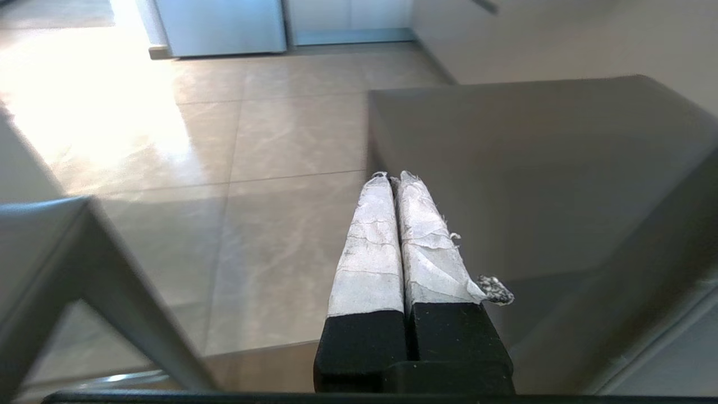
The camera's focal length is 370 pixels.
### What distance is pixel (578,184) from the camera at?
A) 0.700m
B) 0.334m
B)

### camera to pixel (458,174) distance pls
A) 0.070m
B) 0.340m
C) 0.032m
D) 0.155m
B)

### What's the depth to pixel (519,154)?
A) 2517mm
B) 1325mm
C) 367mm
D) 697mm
C)

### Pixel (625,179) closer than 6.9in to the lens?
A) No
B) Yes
A)

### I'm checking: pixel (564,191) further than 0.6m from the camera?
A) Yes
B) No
B)

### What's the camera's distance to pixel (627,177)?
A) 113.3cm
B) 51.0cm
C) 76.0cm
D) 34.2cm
D)

